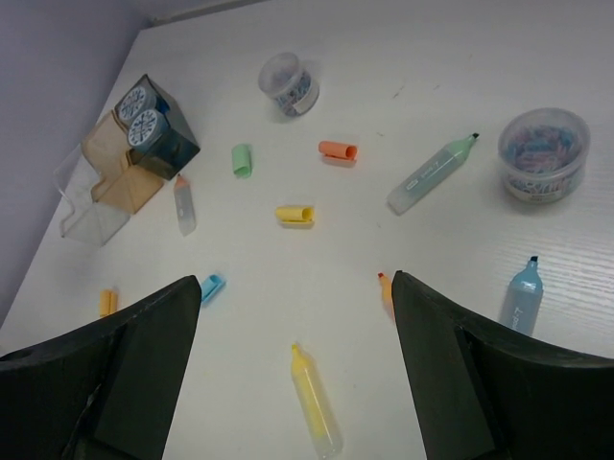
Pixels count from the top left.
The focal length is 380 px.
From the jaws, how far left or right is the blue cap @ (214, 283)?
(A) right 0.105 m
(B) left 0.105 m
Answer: B
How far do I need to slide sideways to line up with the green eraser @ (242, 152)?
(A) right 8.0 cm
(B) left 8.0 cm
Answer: B
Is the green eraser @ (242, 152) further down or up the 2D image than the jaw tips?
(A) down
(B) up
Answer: B
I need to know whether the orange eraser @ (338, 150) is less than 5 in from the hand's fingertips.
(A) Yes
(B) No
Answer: B
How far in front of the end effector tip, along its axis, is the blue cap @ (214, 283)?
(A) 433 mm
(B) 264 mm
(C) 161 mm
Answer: C
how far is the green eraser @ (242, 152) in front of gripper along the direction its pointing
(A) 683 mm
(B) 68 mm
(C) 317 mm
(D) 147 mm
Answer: C
